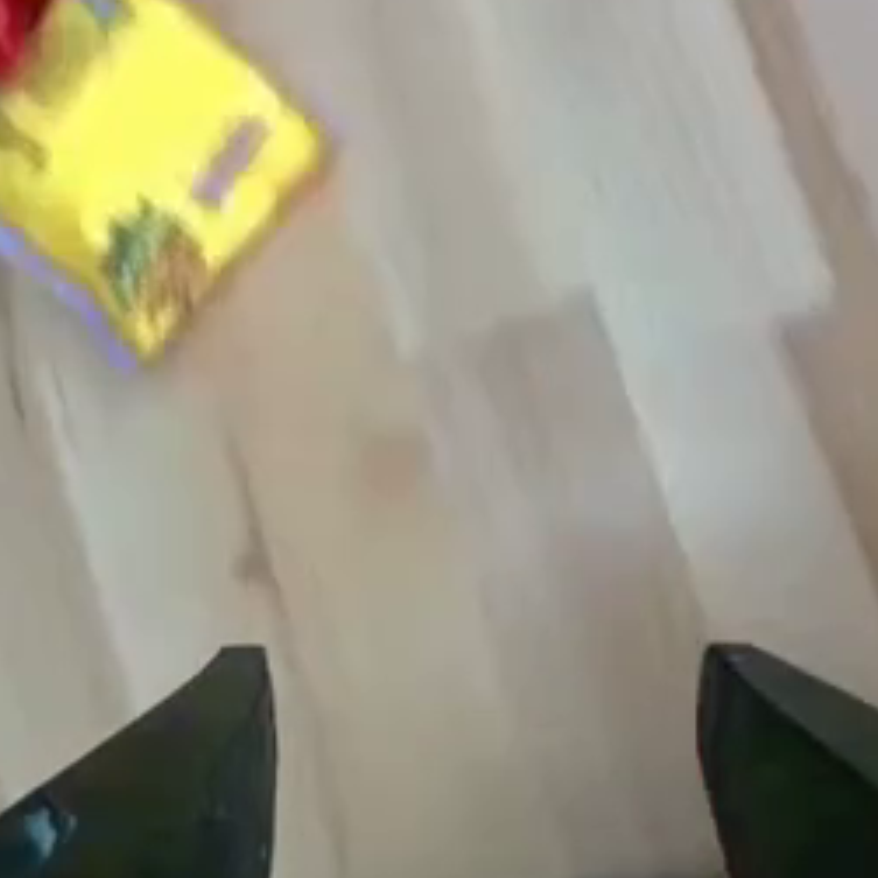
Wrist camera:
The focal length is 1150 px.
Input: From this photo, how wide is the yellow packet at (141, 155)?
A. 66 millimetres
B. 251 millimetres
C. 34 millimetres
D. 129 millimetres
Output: A
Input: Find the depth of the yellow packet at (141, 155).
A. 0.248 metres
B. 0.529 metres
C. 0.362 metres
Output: A
